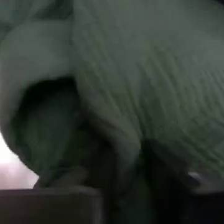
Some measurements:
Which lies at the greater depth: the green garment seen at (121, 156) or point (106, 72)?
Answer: Point (106, 72).
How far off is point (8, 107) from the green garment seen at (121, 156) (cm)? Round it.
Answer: I get 6 centimetres.
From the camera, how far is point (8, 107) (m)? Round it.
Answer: The camera is 0.10 metres from point (8, 107).
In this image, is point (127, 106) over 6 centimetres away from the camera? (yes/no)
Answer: yes
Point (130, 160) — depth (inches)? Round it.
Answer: Maybe 3 inches.
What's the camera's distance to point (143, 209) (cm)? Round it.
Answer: Looks like 8 centimetres.
